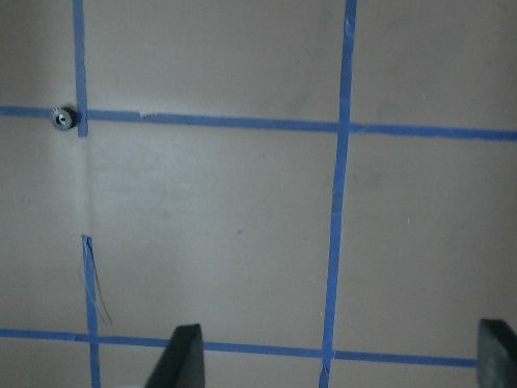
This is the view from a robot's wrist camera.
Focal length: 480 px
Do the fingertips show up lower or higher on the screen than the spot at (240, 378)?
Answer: higher
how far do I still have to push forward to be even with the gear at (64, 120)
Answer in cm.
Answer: 30.2 cm
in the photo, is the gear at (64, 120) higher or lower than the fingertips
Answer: higher
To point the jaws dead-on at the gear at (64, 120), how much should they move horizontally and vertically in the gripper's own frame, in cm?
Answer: left by 23.6 cm and up by 6.4 cm
